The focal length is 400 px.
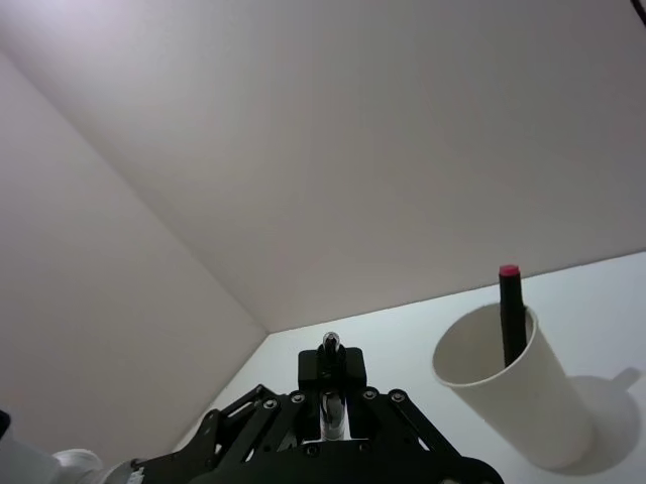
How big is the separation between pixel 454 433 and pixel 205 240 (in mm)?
695

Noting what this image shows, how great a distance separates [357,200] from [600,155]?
1.017ft

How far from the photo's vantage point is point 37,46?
78.2 centimetres

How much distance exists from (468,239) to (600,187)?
0.558 ft

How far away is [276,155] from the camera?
63.3 centimetres

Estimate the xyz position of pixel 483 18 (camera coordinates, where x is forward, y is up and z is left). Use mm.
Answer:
(372, 212, -154)

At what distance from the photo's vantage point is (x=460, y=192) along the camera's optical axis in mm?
506

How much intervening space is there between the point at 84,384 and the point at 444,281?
0.709 meters

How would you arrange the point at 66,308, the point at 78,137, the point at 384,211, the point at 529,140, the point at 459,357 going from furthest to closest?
the point at 78,137, the point at 66,308, the point at 384,211, the point at 529,140, the point at 459,357

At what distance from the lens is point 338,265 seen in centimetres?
73.2

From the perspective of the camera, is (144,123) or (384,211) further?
(144,123)

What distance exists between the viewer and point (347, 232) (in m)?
0.666

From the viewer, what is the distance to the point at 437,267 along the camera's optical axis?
611mm

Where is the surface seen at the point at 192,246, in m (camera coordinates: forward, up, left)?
(0.987, -0.010, 0.318)

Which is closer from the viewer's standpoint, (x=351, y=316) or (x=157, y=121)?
(x=157, y=121)

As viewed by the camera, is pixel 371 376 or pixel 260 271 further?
pixel 260 271

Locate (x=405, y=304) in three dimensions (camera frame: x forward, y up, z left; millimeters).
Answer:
(703, -109, -150)

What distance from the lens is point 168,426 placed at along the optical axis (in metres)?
0.848

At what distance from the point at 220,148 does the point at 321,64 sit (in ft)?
0.875

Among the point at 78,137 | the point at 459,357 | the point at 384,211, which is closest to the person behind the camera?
the point at 459,357

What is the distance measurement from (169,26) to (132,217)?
0.464 meters

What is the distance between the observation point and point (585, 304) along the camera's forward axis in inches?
17.03

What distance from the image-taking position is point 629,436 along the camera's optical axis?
304mm
